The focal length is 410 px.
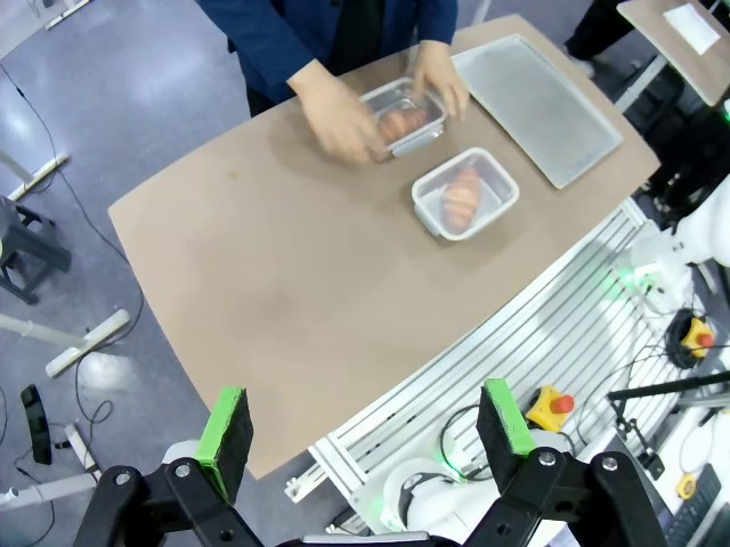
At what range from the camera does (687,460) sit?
29.19 inches

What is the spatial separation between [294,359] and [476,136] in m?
0.588

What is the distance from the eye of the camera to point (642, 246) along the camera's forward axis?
887 mm

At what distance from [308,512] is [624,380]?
3.901ft

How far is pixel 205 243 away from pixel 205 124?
136.6 cm

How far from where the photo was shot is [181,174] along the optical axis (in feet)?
2.469

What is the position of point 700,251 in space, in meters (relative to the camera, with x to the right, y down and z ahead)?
(0.745, -0.063, 0.701)

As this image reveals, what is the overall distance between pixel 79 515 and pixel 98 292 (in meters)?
0.996

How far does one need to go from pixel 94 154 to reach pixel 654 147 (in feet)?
10.039

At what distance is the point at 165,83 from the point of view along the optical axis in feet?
6.083

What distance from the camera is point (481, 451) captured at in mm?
776

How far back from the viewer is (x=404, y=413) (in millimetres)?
795

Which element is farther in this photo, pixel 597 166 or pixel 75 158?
pixel 75 158

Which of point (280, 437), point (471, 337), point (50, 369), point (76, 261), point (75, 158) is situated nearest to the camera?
point (280, 437)

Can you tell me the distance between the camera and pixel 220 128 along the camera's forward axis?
1.797m

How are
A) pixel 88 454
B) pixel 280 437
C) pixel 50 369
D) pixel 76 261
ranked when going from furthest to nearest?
pixel 76 261, pixel 50 369, pixel 88 454, pixel 280 437

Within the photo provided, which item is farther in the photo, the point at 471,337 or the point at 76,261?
the point at 76,261

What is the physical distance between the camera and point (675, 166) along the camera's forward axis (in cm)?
171.3

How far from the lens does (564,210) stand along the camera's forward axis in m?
0.800

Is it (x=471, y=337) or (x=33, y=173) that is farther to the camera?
(x=33, y=173)

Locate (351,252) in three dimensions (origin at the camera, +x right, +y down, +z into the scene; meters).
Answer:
(-0.023, -0.049, 0.734)

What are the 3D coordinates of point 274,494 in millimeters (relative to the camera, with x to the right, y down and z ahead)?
(-342, 811, 1399)

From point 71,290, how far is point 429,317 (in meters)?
1.631
